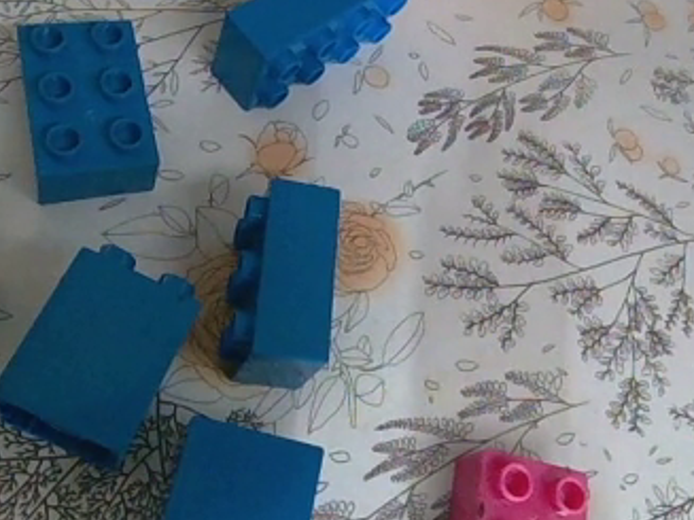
> If you crop this photo a little at a time from the bottom edge, which of the pink brick located at x=516, y=510 or the long blue brick located at x=315, y=22 gets cut off first?
The pink brick.
> If x-coordinates increased from the right edge toward the left edge, would the pink brick located at x=516, y=510 have a higher x-coordinate than the long blue brick located at x=315, y=22?
No.
> Should I tell a person facing the camera to turn to their left from the pink brick located at x=516, y=510 to find the long blue brick located at x=315, y=22?
No.
